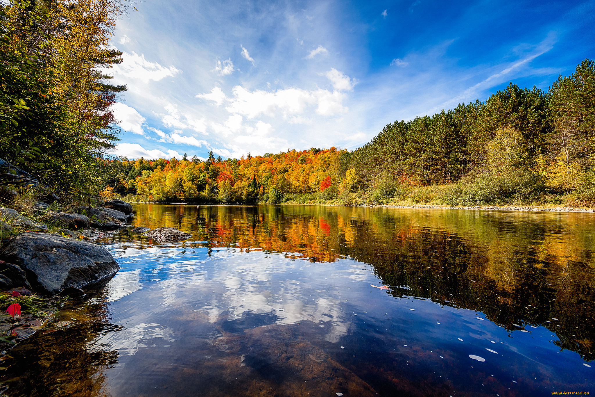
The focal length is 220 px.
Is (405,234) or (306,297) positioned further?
(405,234)

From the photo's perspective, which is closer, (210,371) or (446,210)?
(210,371)

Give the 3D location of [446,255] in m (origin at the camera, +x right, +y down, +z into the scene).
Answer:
(6.23, 2.38, 9.28)

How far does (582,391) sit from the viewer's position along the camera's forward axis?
2.88 m

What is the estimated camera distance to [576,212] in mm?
29125

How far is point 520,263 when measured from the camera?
8023mm

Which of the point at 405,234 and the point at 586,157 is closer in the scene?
the point at 405,234

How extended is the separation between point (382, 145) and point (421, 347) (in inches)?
2810

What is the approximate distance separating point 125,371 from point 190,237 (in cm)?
1201

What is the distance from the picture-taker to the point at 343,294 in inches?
231

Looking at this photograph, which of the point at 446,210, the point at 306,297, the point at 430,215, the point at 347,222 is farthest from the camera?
the point at 446,210

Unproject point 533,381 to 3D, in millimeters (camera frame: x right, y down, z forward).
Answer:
(3178, 2460, 2992)

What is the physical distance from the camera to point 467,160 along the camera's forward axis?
173 ft

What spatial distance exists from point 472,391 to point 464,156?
208 feet

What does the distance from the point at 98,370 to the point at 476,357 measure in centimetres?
554

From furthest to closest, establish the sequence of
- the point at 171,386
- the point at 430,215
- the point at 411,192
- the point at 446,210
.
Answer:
1. the point at 411,192
2. the point at 446,210
3. the point at 430,215
4. the point at 171,386

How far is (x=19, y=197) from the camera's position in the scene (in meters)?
8.31

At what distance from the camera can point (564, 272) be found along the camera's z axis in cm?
702

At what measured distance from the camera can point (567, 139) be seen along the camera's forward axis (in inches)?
1417

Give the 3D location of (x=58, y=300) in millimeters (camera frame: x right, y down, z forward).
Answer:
(-5364, 2293, 4977)

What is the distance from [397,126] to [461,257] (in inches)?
2580

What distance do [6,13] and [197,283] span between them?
10.6m

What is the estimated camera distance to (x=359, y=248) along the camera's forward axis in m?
11.2
